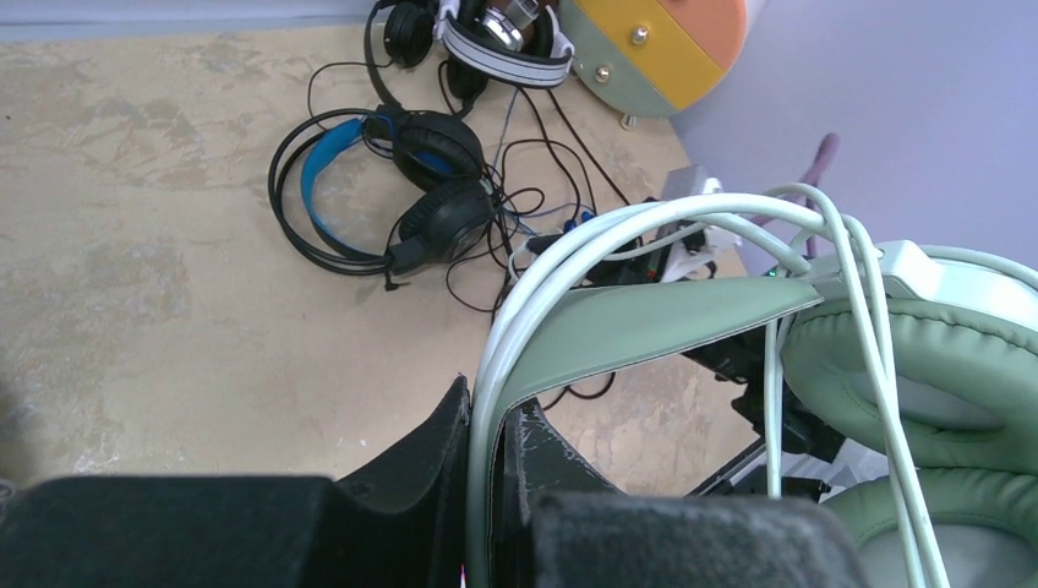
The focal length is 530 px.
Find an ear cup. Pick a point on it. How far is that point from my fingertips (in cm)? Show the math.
Where the fingertips would meet: pixel (499, 388), depth ≈ 14.8 cm
Ear cup: pixel (437, 150), depth ≈ 53.5 cm
Forward = object depth - fingertip depth = 53.5 - 14.8 = 38.7 cm
Right of the fingertips ≈ -8.3 cm
Down from the fingertips ≈ -17.6 cm
Total distance = √(forward² + right² + down²) = √(38.7² + (-8.3)² + (-17.6)²) = 43.3 cm
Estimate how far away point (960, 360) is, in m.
0.158
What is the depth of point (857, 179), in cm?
69.6
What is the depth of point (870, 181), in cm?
68.2
